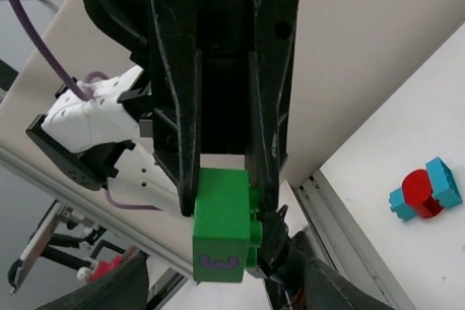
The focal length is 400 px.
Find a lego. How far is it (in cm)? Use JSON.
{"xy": [223, 226], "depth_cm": 13.3}
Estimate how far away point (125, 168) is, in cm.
53.1
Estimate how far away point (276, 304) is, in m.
0.67
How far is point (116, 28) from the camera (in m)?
0.28
